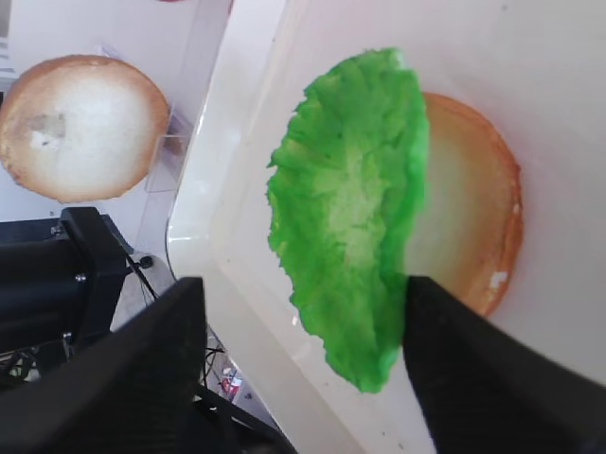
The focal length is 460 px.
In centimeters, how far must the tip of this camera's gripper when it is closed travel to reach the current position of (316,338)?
12.1

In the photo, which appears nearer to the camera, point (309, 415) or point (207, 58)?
point (309, 415)

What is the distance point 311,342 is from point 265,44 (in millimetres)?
157

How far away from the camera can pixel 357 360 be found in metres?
0.129

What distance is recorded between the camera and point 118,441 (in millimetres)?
70

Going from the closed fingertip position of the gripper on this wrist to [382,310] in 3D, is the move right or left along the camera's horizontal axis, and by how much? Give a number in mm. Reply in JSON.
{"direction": "right", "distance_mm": 21}

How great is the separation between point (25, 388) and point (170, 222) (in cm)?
21.5

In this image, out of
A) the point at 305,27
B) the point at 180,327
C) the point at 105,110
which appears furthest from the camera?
the point at 105,110

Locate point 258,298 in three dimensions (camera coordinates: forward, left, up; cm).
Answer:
(26.8, 2.8, -5.0)

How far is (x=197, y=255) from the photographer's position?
11.40 inches

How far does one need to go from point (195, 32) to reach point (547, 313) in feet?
0.824

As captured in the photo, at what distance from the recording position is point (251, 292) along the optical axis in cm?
27.2

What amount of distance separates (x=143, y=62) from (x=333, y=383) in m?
0.260

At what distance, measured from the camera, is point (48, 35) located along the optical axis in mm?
474

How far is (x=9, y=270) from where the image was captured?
391 millimetres

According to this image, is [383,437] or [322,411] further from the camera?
[322,411]

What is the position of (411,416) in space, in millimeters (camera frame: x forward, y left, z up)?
(197, -45, -87)

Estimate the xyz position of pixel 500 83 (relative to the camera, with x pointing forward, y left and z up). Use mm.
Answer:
(163, -68, 45)

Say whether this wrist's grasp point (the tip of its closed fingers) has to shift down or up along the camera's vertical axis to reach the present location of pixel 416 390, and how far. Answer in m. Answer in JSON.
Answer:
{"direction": "down", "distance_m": 0.018}

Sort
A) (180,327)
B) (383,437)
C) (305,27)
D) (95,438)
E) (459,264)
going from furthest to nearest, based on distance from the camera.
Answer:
(305,27)
(383,437)
(459,264)
(180,327)
(95,438)

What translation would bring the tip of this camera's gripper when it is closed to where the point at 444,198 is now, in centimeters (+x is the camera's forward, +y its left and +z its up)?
(3.9, -4.9, 3.0)

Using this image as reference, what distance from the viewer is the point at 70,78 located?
25.4cm

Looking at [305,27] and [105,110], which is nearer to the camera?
[305,27]

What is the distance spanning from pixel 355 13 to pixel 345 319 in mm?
141

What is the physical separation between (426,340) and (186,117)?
9.61 inches

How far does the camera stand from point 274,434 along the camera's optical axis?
519 mm

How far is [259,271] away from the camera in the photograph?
0.265 meters
